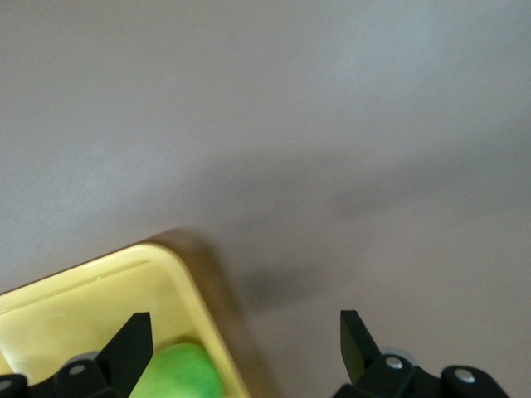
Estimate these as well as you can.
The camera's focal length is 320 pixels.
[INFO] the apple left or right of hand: Left.
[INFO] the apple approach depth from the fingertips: 4.2 inches.
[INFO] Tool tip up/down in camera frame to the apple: Down.
